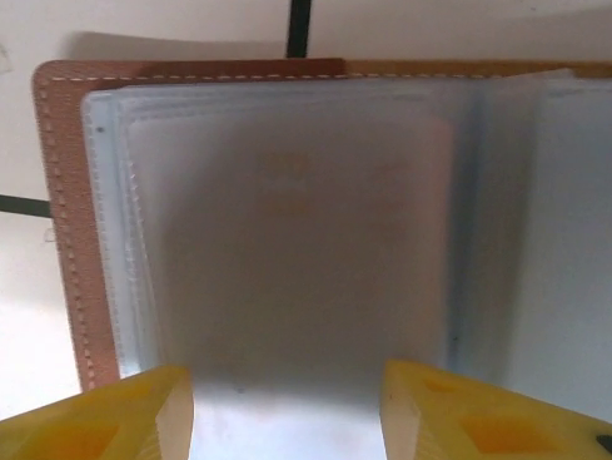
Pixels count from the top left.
3D dist the surface at <122, 365> to the credit cards seen at <300, 230>: 52 millimeters
point-to-point distance the surface at <371, 455>–the card holder seen at <70, 253>: 76 millimeters
the card holder seen at <70, 253> z-depth: 101 millimeters
the surface at <346, 13> distance from viewpoint: 87 millimeters
3D dist the surface at <423, 443> to the surface at <346, 13>: 71 millimeters
